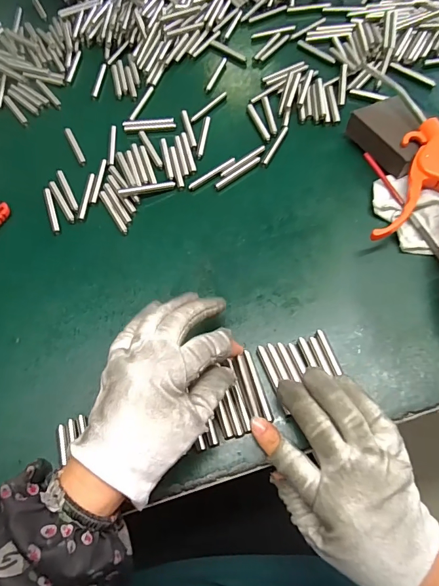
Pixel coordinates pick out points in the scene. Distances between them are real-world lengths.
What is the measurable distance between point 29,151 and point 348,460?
1.471ft

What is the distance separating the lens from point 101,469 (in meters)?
0.215

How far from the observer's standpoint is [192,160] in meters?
0.411

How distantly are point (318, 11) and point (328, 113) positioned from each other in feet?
0.683

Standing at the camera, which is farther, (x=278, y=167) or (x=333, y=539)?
(x=278, y=167)

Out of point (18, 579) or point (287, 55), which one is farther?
point (287, 55)

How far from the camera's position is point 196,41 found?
19.67 inches

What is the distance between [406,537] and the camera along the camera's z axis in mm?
242

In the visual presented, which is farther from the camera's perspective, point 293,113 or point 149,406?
point 293,113

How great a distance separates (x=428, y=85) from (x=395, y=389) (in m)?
0.364

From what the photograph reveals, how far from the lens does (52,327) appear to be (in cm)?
33.9

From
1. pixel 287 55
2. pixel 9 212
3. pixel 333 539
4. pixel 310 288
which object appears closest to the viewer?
pixel 333 539

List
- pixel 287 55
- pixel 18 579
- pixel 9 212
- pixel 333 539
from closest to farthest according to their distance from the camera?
pixel 18 579 → pixel 333 539 → pixel 9 212 → pixel 287 55

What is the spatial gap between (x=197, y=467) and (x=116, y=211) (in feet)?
0.823

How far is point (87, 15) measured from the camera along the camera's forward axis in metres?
0.528

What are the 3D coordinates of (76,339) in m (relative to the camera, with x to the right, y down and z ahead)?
(-0.125, 0.041, 0.335)

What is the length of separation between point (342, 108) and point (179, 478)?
1.370 ft

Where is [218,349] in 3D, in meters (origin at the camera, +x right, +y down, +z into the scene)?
(-0.001, 0.038, 0.259)

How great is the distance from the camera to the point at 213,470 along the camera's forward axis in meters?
0.282

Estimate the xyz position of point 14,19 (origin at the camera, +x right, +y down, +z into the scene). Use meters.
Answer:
(-0.297, -0.396, 0.551)

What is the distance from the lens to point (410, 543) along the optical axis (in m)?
0.242

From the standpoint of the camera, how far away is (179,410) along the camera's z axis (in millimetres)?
229

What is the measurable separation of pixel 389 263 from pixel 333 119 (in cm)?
18.8
